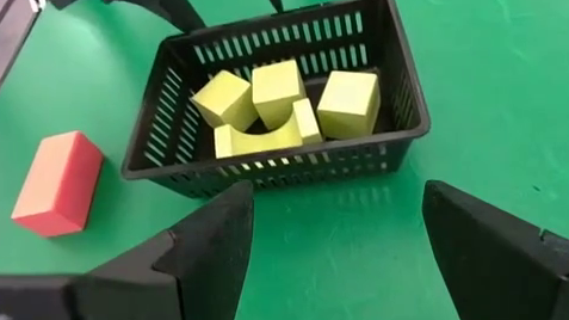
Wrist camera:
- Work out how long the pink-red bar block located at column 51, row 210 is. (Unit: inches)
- 2.6 in
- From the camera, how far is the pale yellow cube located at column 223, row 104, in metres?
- 0.238 m
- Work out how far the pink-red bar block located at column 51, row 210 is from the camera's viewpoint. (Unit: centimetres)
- 22.2 cm
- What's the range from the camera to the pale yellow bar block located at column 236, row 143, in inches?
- 8.8 in
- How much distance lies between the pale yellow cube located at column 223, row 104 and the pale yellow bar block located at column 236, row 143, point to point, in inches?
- 1.2 in
